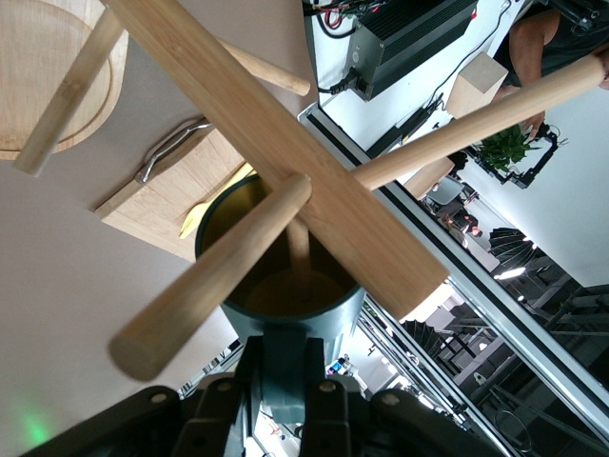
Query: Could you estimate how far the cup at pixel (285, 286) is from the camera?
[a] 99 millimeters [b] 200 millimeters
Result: b
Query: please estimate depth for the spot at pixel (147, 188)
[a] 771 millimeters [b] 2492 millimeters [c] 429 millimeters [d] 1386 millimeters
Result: c
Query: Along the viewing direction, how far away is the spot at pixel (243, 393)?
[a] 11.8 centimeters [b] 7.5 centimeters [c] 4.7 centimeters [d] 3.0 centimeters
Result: a
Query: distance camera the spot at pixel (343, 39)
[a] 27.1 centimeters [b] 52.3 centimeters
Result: b
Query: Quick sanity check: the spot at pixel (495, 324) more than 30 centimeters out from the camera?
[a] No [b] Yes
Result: b
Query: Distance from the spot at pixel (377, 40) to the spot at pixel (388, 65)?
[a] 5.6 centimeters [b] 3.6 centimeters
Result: a
